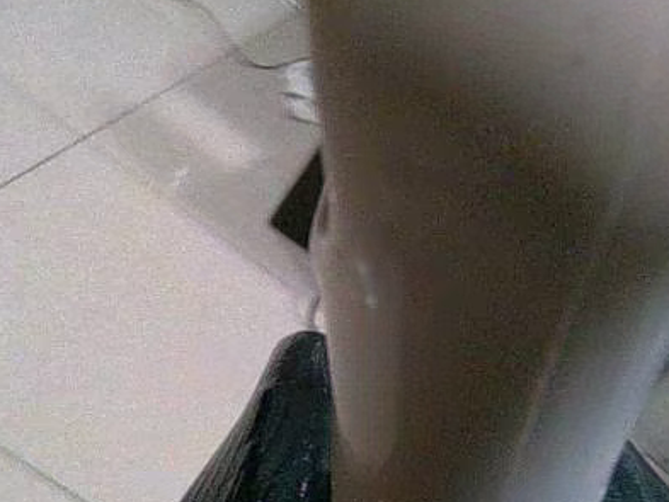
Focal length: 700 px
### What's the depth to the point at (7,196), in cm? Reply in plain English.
The z-distance from the camera to the point at (7,196) is 95 centimeters.

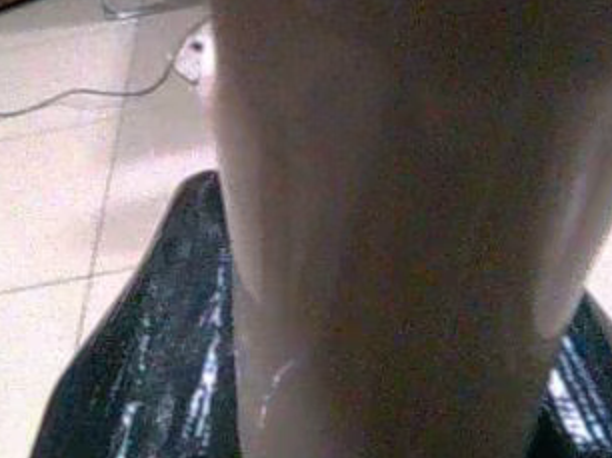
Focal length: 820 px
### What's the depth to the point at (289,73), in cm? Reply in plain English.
The z-distance from the camera to the point at (289,73) is 6 centimeters.

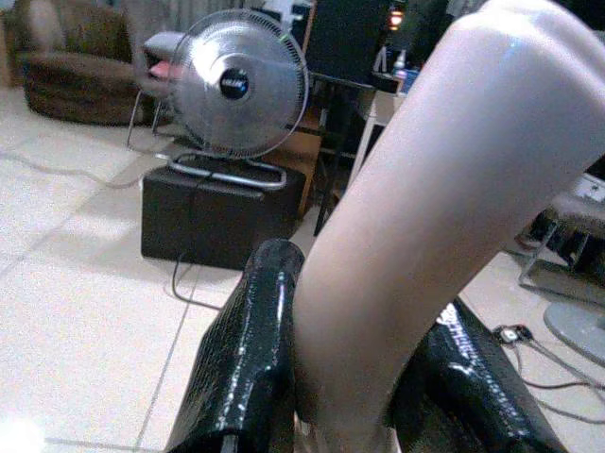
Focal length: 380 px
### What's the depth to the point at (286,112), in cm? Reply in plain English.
The z-distance from the camera to the point at (286,112) is 111 centimeters.

